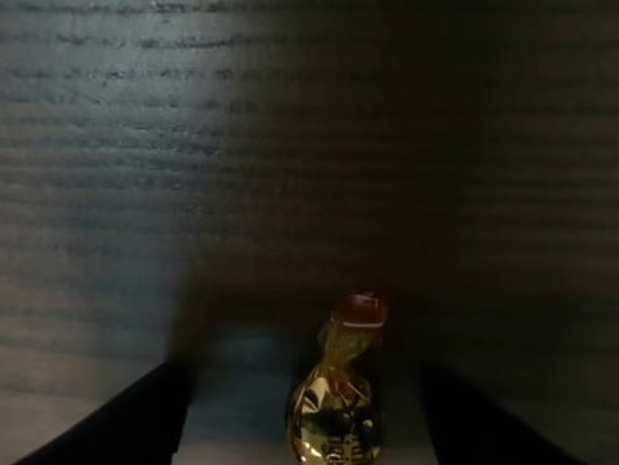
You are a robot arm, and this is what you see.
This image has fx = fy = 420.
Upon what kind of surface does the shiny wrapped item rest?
A dark wood-grain surface
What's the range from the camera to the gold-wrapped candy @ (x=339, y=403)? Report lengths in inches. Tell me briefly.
I'd say 3.2 inches.
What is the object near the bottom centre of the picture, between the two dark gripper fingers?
A gold-wrapped candy
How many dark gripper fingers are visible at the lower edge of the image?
Two dark gripper fingers are visible.
